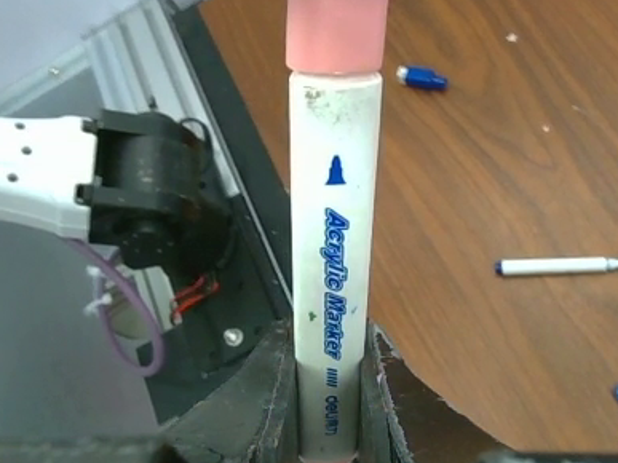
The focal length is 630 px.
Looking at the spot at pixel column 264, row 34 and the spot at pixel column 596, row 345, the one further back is the spot at pixel column 264, row 34.
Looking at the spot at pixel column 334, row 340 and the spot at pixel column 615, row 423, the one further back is the spot at pixel column 615, row 423.
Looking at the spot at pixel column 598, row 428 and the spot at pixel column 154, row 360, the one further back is the spot at pixel column 154, row 360.
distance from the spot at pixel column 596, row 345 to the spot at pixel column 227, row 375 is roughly ten inches
